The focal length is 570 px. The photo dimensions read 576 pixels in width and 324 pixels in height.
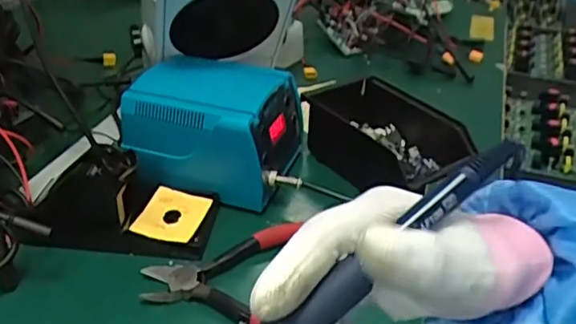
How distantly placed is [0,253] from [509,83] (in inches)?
46.62

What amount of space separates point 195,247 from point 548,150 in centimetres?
80.0

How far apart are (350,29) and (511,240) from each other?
640 mm

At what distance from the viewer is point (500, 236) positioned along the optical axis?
0.270 m

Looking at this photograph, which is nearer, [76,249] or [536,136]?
[76,249]

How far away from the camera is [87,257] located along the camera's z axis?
19.01 inches

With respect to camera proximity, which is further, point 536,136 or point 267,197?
point 536,136

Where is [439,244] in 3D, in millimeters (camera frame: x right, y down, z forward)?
(60, 33, 228)

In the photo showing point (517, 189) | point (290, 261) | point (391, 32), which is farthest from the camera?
point (391, 32)

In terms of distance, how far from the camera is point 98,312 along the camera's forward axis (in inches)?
16.65

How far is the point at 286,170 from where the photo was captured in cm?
64.4

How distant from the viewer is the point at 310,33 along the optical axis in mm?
966

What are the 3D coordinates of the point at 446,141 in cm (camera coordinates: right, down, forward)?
(18.7, -2.4, 67.7)

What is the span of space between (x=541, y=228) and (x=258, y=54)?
454 millimetres

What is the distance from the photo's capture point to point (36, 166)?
67.4 centimetres

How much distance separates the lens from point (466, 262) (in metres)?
0.233

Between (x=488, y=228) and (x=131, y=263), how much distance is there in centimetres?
31.2

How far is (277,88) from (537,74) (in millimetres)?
1123

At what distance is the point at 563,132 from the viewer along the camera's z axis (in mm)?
1107

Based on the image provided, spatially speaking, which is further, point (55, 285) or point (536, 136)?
point (536, 136)

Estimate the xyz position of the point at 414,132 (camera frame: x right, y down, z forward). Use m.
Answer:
(0.151, -0.035, 0.684)

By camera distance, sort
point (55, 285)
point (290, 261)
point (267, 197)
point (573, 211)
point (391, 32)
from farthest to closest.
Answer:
point (391, 32) > point (267, 197) > point (55, 285) > point (573, 211) > point (290, 261)

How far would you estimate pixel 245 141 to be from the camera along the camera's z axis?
19.55 inches
